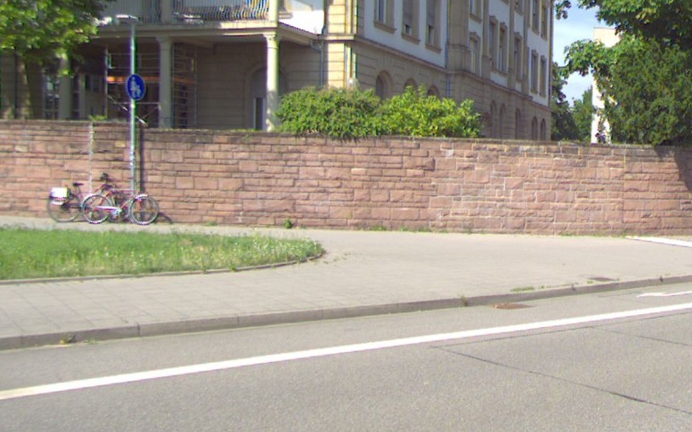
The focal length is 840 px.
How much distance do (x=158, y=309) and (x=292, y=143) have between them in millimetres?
11259

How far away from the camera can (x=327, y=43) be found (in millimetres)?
32559

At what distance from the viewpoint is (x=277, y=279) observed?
1166cm

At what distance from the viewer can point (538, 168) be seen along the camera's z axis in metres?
20.3

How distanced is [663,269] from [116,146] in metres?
13.4

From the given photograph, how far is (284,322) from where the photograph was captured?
30.9 ft

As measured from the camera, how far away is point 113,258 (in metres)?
12.8

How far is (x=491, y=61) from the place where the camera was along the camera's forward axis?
159 ft

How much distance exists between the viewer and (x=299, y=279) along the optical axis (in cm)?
1174

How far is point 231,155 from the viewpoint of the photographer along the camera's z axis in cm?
2059

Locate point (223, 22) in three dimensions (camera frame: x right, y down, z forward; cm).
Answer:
(-417, -663, 3092)

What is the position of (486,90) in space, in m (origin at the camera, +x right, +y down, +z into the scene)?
(7.76, -6.71, 45.78)

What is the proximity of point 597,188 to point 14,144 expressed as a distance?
14.3m

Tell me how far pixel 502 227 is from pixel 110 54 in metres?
22.4

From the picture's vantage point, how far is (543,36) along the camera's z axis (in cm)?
6271

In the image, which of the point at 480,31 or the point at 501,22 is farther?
the point at 501,22

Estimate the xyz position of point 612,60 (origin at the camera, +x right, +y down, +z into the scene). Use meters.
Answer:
(7.23, -4.08, 21.96)

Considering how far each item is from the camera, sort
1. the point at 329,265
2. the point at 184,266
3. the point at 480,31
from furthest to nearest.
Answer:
the point at 480,31 > the point at 329,265 > the point at 184,266

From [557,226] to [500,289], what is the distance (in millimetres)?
9827

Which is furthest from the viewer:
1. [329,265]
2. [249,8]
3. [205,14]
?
[249,8]

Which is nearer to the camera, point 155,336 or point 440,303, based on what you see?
point 155,336

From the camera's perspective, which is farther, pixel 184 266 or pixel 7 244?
pixel 7 244

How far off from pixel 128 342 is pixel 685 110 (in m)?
16.6
